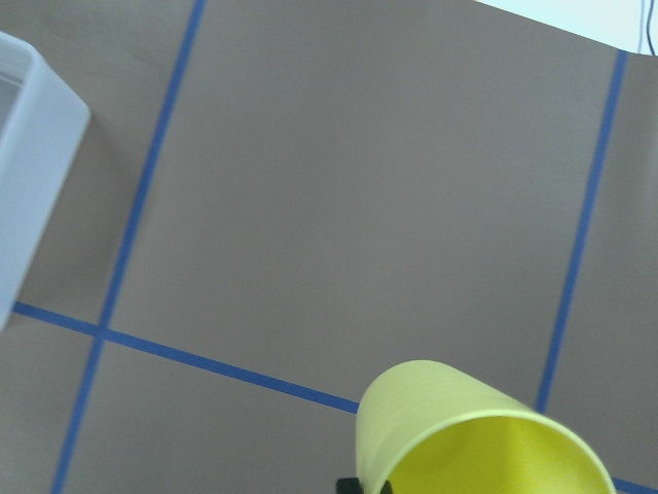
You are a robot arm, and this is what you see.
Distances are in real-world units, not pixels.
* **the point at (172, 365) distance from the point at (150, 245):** 0.110 m
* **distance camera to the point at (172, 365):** 0.429 m
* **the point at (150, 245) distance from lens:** 0.433 m
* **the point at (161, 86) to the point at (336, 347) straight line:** 0.288 m
